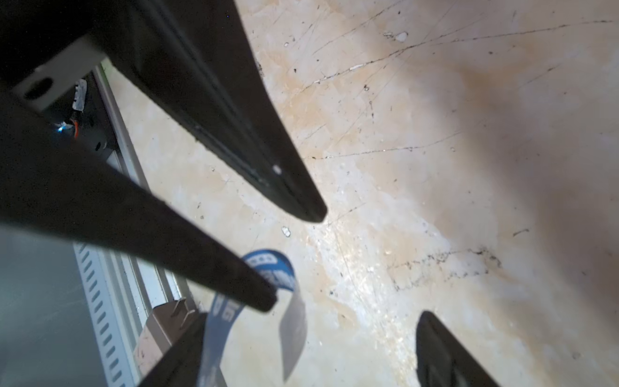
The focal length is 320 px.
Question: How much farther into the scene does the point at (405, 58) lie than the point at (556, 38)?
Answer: 37 millimetres

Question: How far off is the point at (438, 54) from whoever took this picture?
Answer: 179 millimetres

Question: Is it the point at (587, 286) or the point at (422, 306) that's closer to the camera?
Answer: The point at (587, 286)

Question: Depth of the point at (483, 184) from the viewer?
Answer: 168 millimetres

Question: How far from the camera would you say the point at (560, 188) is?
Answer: 152 millimetres

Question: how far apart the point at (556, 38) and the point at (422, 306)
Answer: 147 millimetres

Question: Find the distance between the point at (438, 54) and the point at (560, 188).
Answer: 90 millimetres

